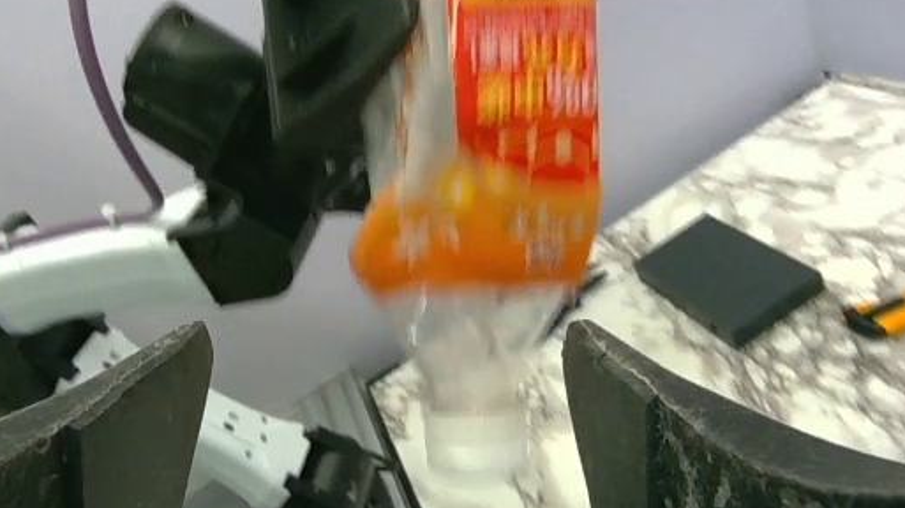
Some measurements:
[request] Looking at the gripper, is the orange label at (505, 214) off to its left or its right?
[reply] Right
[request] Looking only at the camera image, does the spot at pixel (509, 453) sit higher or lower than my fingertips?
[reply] Lower
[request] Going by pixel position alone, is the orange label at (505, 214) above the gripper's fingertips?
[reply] Yes
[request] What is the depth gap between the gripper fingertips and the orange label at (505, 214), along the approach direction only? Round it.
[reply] 3 cm
